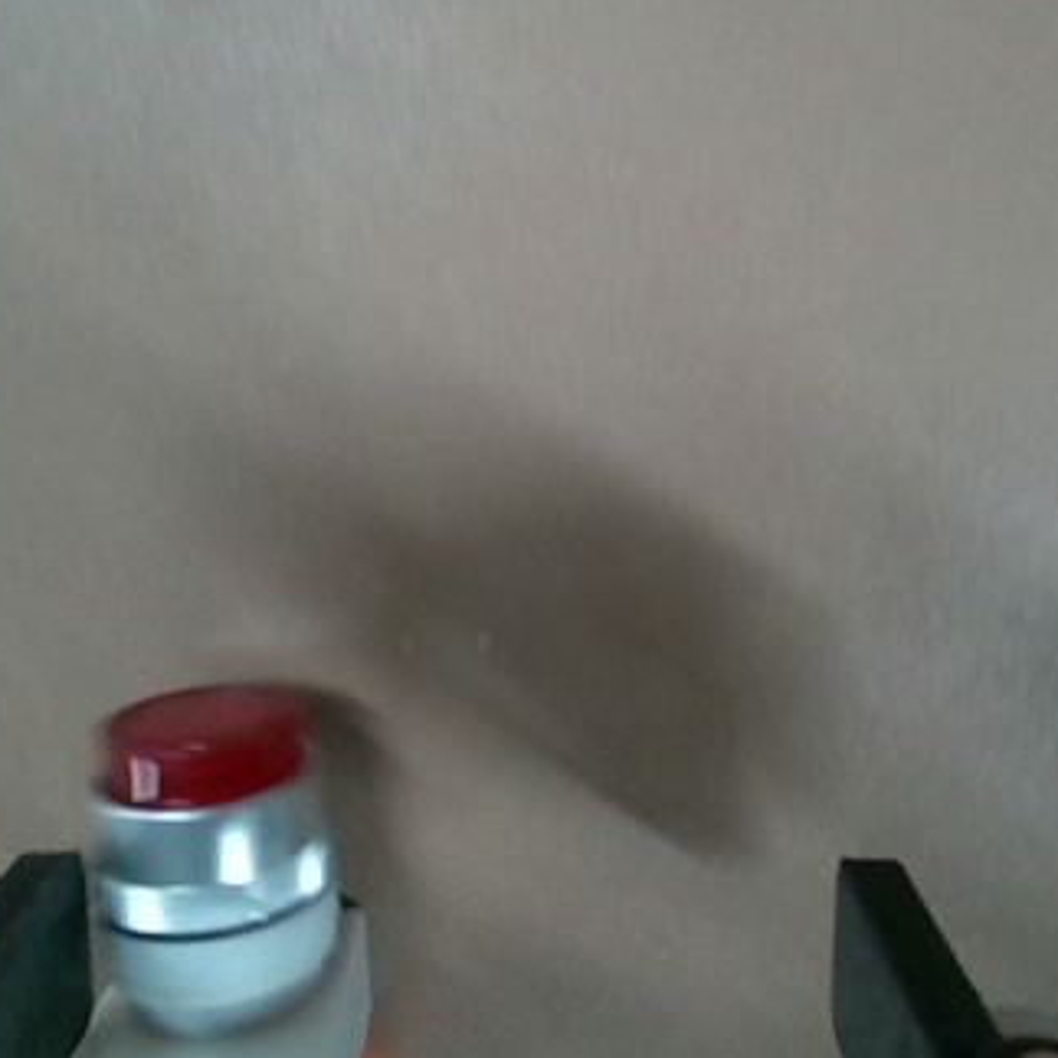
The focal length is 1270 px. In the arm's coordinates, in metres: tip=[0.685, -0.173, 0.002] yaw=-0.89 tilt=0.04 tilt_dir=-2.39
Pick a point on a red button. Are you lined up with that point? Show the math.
Red button: pixel (198, 745)
Going straight down, the gripper lands at: (464, 904)
Offset right in the image ~ -0.027 m
Offset up in the image ~ 0.032 m
Image right, in the arm's axes = (cos(yaw), sin(yaw)) = (cos(-0.89), sin(-0.89)) = (0.629, -0.777)
Image up, in the arm's axes = (-sin(yaw), cos(yaw)) = (0.777, 0.629)
Move = offset right * image right + offset up * image up = -0.027 * (0.629, -0.777) + 0.032 * (0.777, 0.629) = (0.008, 0.041) m
New position = tip + move = (0.685, -0.173) + (0.008, 0.041) = (0.693, -0.132) m
Length of the move = sqrt(0.008**2 + 0.041**2) = 0.042 m
Lined up (within 0.02 m)? 0.042 >= 0.02, so no
